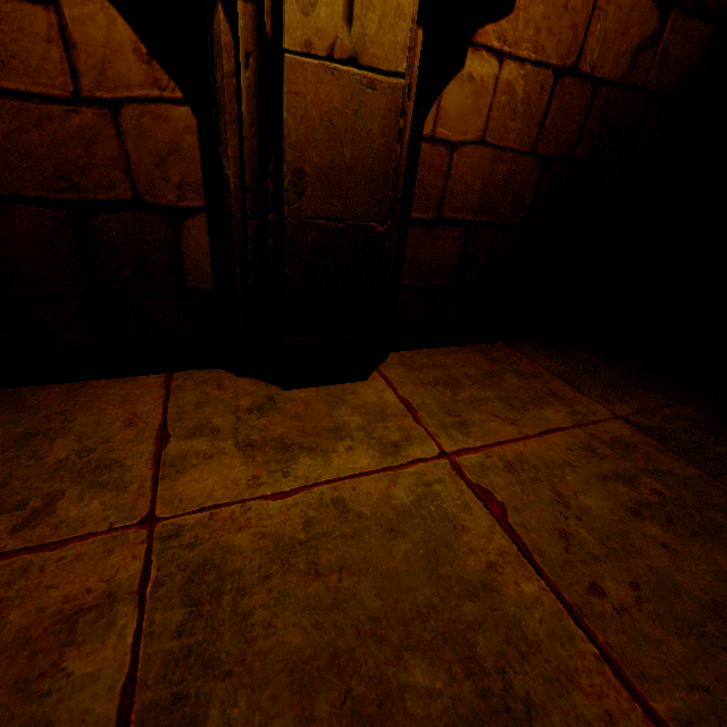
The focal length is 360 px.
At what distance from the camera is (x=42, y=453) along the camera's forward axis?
4.36ft

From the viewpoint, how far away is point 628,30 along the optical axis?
1.88 metres

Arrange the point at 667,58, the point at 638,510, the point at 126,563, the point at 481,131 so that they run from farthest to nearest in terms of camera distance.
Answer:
1. the point at 667,58
2. the point at 481,131
3. the point at 638,510
4. the point at 126,563

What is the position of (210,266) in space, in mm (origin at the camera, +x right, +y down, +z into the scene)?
(-713, -453, 1695)

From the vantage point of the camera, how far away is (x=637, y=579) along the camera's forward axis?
113 cm

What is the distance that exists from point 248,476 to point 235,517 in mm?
176

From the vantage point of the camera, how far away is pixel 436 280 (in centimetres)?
220

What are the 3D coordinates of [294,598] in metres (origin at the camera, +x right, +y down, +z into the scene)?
(-0.19, 0.63, 0.98)

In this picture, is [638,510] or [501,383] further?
[501,383]

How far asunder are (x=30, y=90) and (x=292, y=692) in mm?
1962

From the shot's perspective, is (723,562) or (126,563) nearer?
(126,563)

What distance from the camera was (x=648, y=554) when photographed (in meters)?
1.21

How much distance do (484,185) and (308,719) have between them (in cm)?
228

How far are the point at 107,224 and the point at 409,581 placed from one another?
1.72m

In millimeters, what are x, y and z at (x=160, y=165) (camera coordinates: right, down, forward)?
(-811, -792, 1453)

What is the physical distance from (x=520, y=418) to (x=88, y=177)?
213cm

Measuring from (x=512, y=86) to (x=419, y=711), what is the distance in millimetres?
2446

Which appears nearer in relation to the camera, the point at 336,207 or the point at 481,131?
the point at 336,207

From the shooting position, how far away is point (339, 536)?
1.16 m

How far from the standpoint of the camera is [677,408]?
2072 millimetres

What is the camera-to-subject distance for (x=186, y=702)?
30.6 inches

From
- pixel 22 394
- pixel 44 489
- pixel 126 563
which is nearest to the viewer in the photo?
pixel 126 563

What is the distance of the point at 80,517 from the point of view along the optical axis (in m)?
1.13
